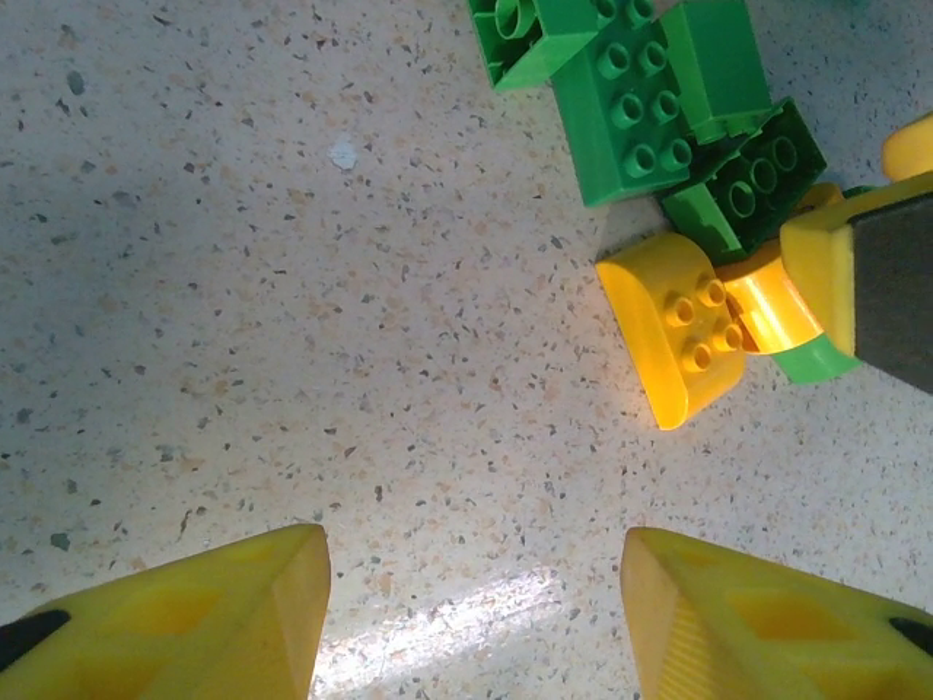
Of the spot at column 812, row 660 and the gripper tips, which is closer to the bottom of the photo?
the spot at column 812, row 660
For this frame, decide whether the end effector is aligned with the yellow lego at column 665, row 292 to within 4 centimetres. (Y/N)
N
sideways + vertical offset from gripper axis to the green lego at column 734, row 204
9.1 centimetres right / 2.7 centimetres up
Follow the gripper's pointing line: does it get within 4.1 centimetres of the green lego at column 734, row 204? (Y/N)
N
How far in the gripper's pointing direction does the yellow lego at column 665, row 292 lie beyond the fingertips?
~10.3 centimetres
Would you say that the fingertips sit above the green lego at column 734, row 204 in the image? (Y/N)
N
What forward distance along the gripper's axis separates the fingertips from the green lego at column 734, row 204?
~13.7 centimetres
